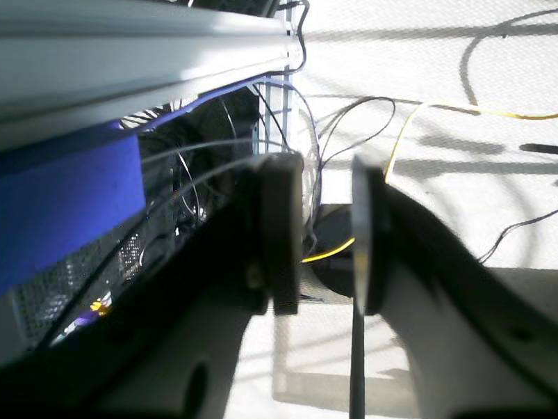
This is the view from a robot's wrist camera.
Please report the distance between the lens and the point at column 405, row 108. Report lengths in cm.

73.5 centimetres

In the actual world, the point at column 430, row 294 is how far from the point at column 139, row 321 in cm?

5.1 centimetres

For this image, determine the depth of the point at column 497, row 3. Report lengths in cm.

61.5 centimetres

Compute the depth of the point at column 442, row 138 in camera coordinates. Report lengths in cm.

74.4 centimetres

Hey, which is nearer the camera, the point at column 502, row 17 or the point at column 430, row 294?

the point at column 430, row 294

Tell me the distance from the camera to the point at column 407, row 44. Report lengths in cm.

67.9 centimetres

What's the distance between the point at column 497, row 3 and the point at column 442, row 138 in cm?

25.5 centimetres

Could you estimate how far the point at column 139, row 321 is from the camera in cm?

6.6 centimetres

